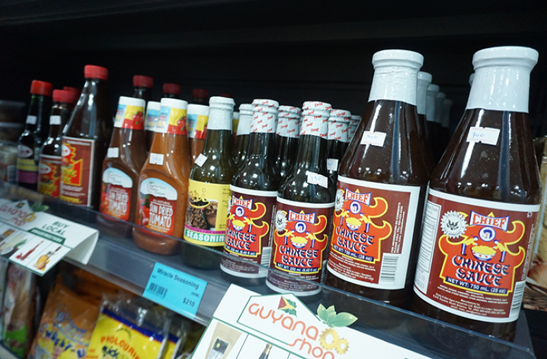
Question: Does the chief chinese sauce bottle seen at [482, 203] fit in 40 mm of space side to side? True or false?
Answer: False

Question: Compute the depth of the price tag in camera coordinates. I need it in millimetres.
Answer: 451 mm

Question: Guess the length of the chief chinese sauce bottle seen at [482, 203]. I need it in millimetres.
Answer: 237 mm

